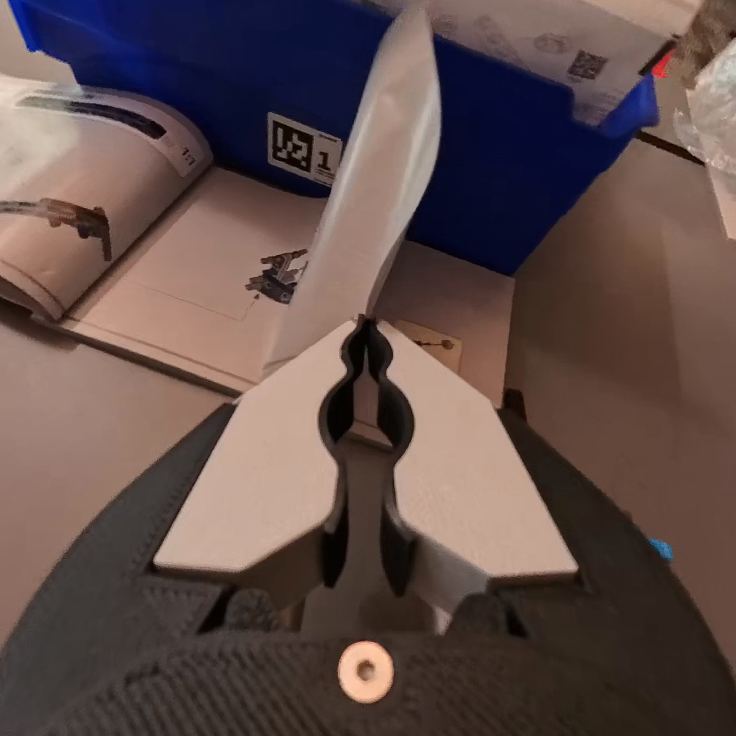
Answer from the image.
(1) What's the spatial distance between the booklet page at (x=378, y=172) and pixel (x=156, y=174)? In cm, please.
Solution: 13.5
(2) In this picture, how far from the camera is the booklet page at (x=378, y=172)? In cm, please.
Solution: 13.5
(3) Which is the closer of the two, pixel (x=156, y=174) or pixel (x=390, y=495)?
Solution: pixel (x=390, y=495)
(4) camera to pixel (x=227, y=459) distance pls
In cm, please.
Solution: 8.2
